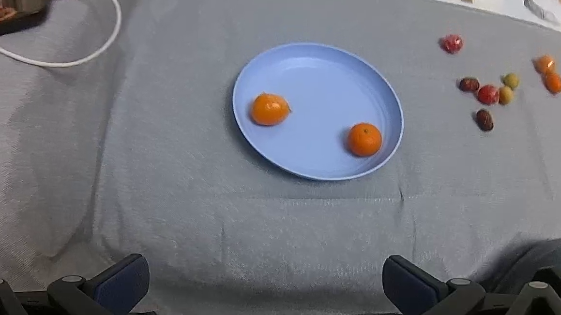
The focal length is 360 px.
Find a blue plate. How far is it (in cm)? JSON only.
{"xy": [331, 89], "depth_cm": 43.5}
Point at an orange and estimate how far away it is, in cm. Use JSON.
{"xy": [363, 142], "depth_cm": 38.1}
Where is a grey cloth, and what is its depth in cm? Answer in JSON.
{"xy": [35, 174], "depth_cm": 23.9}
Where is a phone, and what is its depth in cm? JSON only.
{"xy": [13, 7], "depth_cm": 24.5}
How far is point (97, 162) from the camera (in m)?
0.348
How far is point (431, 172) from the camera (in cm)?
39.7
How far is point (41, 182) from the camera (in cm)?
24.5
